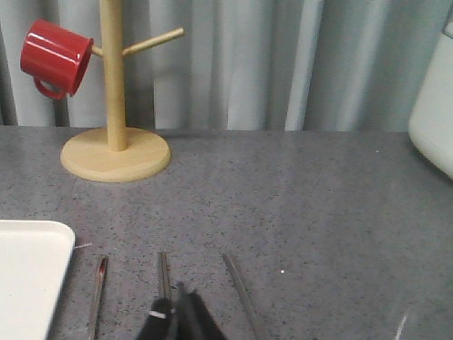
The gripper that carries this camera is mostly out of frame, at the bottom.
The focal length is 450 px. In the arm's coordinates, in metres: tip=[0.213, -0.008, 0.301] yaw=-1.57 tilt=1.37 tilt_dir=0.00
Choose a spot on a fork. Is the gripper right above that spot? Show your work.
Fork: at (95, 309)
Spot straight below the gripper: below the image
Offset right in the image ~ -0.074 m
Offset up in the image ~ 0.197 m
Image right, in the arm's axes = (cos(yaw), sin(yaw)) = (cos(-1.57), sin(-1.57)) = (0.001, -1.000)
Image up, in the arm's axes = (-sin(yaw), cos(yaw)) = (1.000, 0.001)
Move = offset right * image right + offset up * image up = -0.074 * (0.001, -1.000) + 0.197 * (1.000, 0.001) = (0.197, 0.074) m
Goal = tip + move = (0.213, -0.008) + (0.197, 0.074) = (0.410, 0.066) m
Distance to move = sqrt(0.197**2 + 0.074**2) = 0.210 m
Lined up (within 0.02 m)? 0.210 >= 0.02, so no
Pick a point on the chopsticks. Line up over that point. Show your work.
Chopsticks: at (163, 272)
Spot straight below the gripper: below the image
Offset right in the image ~ -0.017 m
Offset up in the image ~ 0.246 m
Image right, in the arm's axes = (cos(yaw), sin(yaw)) = (cos(-1.57), sin(-1.57)) = (0.001, -1.000)
Image up, in the arm's axes = (-sin(yaw), cos(yaw)) = (1.000, 0.001)
Move = offset right * image right + offset up * image up = -0.017 * (0.001, -1.000) + 0.246 * (1.000, 0.001) = (0.246, 0.017) m
Goal = tip + move = (0.213, -0.008) + (0.246, 0.017) = (0.459, 0.009) m
Distance to move = sqrt(0.246**2 + 0.017**2) = 0.247 m
Lined up before the move (within 0.02 m)? 0.247 >= 0.02, so no
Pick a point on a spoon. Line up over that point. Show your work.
Spoon: at (247, 309)
Spot straight below the gripper: below the image
Offset right in the image ~ 0.055 m
Offset up in the image ~ 0.198 m
Image right, in the arm's axes = (cos(yaw), sin(yaw)) = (cos(-1.57), sin(-1.57)) = (0.001, -1.000)
Image up, in the arm's axes = (-sin(yaw), cos(yaw)) = (1.000, 0.001)
Move = offset right * image right + offset up * image up = 0.055 * (0.001, -1.000) + 0.198 * (1.000, 0.001) = (0.198, -0.055) m
Goal = tip + move = (0.213, -0.008) + (0.198, -0.055) = (0.411, -0.063) m
Distance to move = sqrt(0.198**2 + (-0.055)**2) = 0.205 m
Lined up before the move (within 0.02 m)? 0.205 >= 0.02, so no
